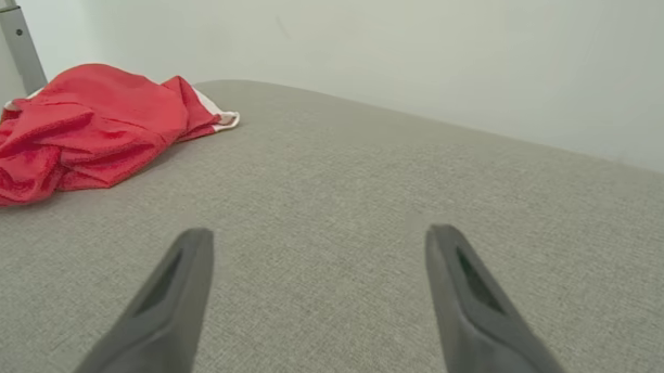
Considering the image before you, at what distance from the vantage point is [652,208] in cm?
30.8

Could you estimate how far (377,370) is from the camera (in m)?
0.219

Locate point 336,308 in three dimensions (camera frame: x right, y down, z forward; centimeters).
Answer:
(0.2, 5.9, 25.2)

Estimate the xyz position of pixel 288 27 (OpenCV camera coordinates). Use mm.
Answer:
(-59, -215, 739)

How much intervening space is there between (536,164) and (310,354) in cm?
22.6

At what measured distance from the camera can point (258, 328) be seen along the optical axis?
247mm

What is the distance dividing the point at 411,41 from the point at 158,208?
1.276 ft

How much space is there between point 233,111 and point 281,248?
0.250 m

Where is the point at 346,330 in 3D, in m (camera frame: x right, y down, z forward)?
(0.007, 0.066, 0.239)

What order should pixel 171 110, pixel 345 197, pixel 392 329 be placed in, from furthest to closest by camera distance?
pixel 171 110, pixel 345 197, pixel 392 329

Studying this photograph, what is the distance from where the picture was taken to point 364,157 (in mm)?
391

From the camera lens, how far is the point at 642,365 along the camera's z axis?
20.8 centimetres

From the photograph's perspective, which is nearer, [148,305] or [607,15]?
[148,305]

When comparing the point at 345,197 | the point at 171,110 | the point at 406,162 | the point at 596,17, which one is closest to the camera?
the point at 345,197

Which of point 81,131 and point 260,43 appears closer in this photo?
point 81,131

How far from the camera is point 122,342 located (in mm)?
80

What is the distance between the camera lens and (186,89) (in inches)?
20.12

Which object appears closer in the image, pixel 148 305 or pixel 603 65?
pixel 148 305

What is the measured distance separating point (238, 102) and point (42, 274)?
279mm

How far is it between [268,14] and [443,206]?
1.717ft

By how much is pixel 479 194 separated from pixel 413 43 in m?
0.339

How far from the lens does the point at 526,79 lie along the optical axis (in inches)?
21.88

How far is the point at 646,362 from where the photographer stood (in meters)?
0.208
